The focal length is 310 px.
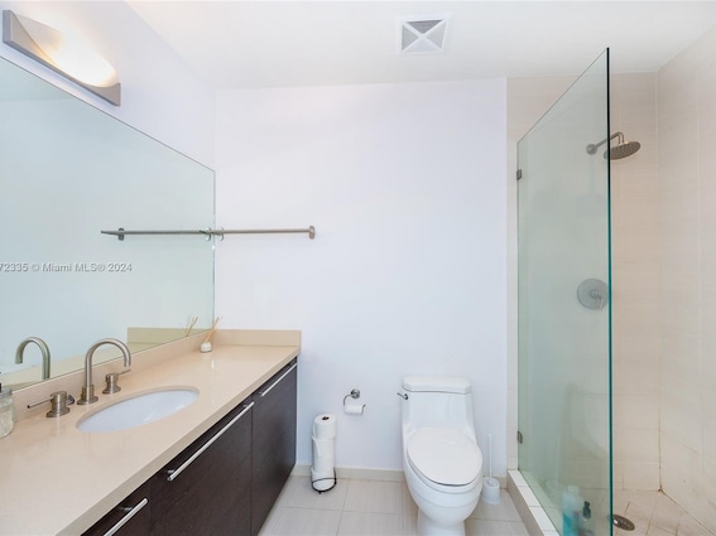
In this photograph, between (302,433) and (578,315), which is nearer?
(578,315)

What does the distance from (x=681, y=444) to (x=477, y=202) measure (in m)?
1.73

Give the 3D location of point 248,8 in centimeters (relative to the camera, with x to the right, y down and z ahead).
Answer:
(-50, -121, 145)

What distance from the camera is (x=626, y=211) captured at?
5.73ft

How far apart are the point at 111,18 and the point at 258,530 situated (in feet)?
7.92

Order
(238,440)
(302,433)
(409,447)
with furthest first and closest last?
(302,433) > (409,447) > (238,440)

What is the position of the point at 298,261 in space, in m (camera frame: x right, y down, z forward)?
(-0.38, -0.04, 2.01)

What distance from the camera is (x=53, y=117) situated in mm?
1186

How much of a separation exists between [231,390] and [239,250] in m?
1.03

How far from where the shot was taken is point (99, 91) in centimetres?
135

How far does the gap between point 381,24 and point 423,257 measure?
124cm

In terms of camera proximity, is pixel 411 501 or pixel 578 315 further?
pixel 411 501

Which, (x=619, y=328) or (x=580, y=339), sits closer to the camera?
(x=580, y=339)

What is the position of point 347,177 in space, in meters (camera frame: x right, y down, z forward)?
(-0.06, -0.58, 1.97)

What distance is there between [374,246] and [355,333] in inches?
22.4

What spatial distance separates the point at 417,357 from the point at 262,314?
1.04 m

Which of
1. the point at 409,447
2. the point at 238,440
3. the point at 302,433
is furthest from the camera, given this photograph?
the point at 302,433

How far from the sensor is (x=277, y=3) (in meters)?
1.42

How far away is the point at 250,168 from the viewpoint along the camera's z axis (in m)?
2.06

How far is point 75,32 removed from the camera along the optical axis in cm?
128

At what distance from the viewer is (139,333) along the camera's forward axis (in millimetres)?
1560

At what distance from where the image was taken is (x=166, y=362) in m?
1.67

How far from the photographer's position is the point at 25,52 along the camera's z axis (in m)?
1.10
